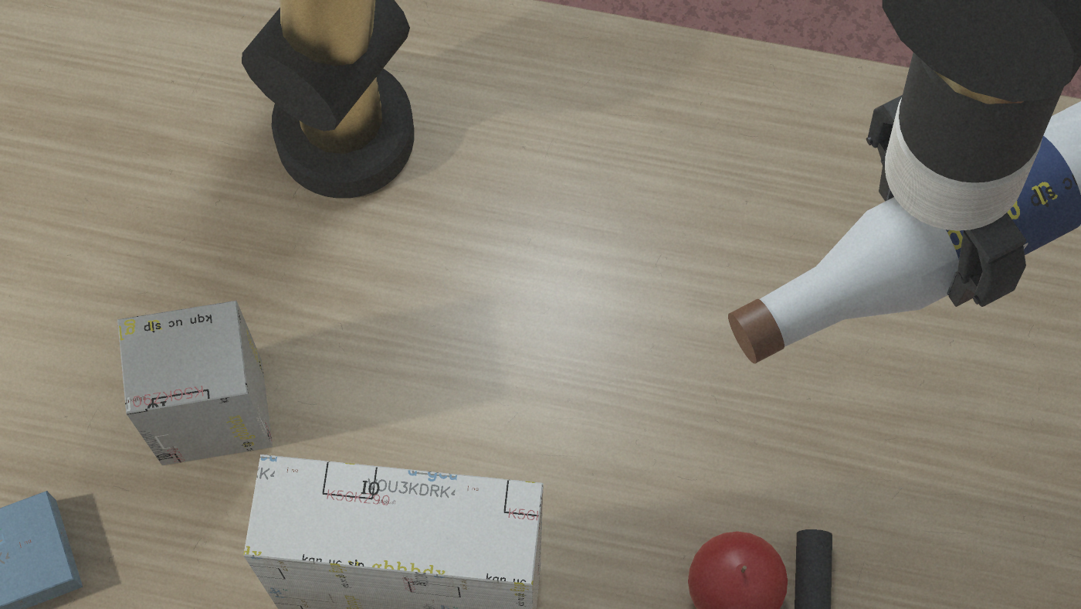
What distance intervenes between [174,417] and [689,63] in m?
0.494

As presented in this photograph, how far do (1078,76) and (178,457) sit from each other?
1390 millimetres

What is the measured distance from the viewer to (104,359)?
1275 millimetres

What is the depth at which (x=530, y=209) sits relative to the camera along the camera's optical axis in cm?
132.1

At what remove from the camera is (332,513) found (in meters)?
1.005

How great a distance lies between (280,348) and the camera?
1.279 meters

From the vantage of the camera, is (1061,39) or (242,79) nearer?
(1061,39)

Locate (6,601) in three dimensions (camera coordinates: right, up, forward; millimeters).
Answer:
(-362, -201, 1182)

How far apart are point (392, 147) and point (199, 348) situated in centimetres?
24.0

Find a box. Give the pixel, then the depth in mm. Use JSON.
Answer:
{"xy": [194, 382], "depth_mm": 1140}

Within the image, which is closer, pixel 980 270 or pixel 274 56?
pixel 980 270

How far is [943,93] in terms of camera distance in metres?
0.737

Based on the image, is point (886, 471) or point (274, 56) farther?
point (886, 471)

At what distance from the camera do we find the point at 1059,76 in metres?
0.655

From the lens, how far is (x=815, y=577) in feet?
3.915

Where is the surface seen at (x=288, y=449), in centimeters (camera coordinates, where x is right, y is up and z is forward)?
(-18.1, -10.4, 125.1)

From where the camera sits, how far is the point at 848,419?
4.141 feet

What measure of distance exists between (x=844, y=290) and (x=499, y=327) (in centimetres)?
42.0
